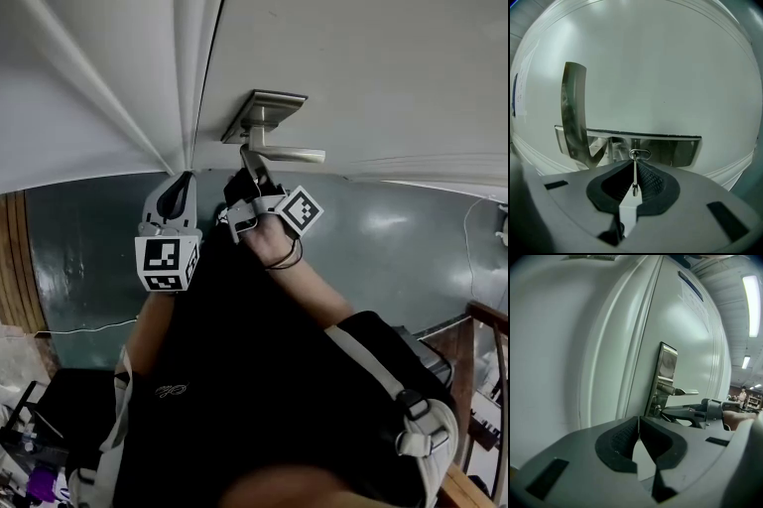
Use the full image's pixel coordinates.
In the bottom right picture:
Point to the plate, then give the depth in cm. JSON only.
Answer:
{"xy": [667, 371], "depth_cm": 20.8}

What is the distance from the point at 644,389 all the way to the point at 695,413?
0.450 feet

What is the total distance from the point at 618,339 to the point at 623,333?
0.02 m

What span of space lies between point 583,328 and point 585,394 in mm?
124

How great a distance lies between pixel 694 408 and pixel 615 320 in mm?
263

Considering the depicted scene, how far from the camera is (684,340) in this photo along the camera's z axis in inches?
9.16

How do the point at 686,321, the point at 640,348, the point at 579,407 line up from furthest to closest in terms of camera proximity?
the point at 686,321
the point at 640,348
the point at 579,407

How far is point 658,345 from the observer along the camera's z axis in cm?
19.3

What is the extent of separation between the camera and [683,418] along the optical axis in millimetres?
147

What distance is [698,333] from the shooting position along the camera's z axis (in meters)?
0.27

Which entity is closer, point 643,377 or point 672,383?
point 643,377

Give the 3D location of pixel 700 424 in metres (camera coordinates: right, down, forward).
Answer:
(0.139, 0.095, 0.119)

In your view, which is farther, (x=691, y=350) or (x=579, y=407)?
(x=691, y=350)

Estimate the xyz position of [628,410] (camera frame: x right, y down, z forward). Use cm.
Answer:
(-2.2, 7.9, 19.2)

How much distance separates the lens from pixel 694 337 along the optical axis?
10.08 inches

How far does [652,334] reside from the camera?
181 mm

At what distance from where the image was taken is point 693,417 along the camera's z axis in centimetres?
13.3

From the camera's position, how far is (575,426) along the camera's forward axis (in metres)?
0.13
